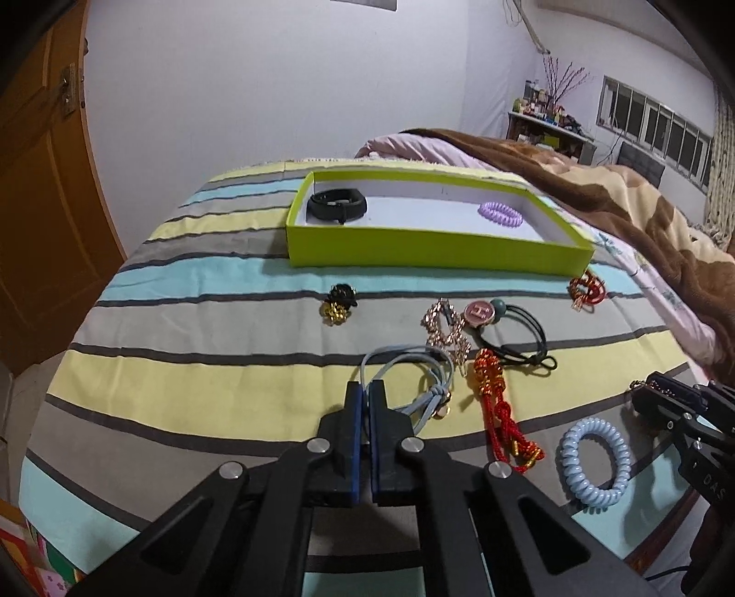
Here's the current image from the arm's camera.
How far away from the viewer does the spot at (513, 232) sit?
=> Around 26.8 cm.
Under 60 cm from the camera, the spot at (410, 172)? (Y/N)
=> Y
Give the depth of the spot at (598, 290) relative to the camera.
=> About 18.9 cm.
I'd like to know which is nearer the camera: the spot at (411, 529) or the spot at (473, 102).
=> The spot at (411, 529) is the nearer one.
The spot at (419, 488) nearer to the lens than the spot at (573, 158)? (Y/N)
=> Y
Using depth, how far is the spot at (513, 232) from the spot at (410, 172)?
=> Roughly 13.6 cm in a straight line.
